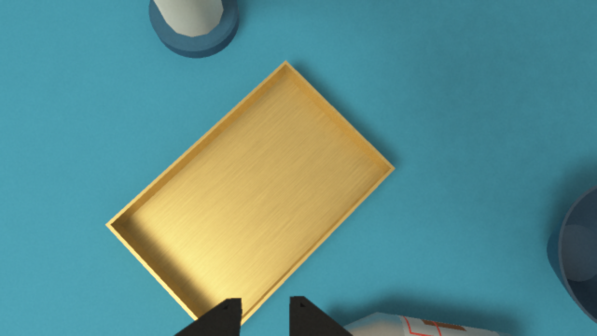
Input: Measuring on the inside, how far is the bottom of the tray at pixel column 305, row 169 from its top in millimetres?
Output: 27 mm
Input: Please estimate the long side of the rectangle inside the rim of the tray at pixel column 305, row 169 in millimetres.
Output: 221 mm
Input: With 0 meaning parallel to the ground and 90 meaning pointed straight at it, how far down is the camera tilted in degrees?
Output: 81°
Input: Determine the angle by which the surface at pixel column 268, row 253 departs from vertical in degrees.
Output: 90°
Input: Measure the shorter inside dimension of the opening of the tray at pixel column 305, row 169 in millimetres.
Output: 144 mm
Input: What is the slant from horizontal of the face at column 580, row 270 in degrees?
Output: 0°
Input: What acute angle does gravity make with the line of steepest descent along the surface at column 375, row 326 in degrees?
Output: 29°
